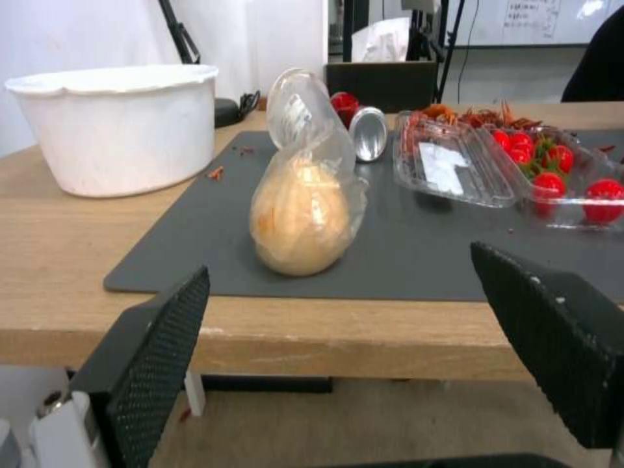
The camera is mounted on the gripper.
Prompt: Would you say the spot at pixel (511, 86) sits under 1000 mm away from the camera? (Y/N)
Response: N

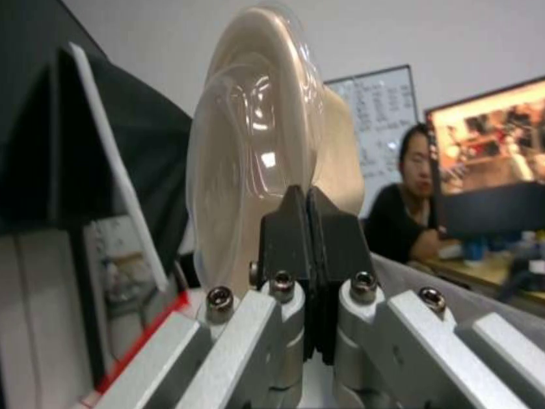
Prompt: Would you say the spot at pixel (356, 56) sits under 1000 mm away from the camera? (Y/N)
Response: N

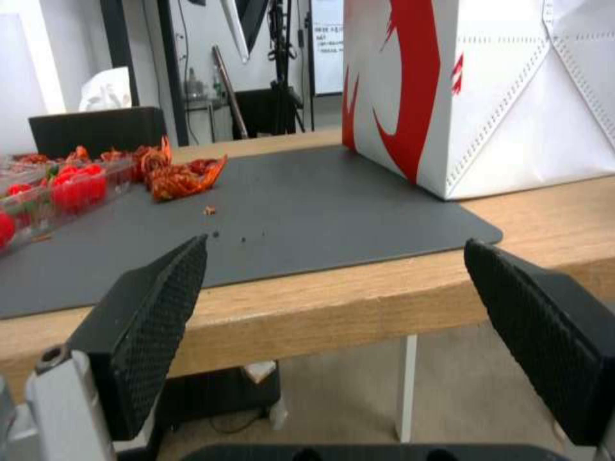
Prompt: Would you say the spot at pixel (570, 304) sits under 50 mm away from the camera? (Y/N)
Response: N

